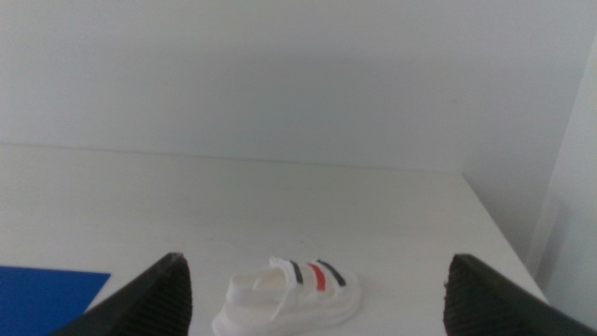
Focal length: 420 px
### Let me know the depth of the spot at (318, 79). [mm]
The depth is 618 millimetres.

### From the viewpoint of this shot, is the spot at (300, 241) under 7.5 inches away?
no

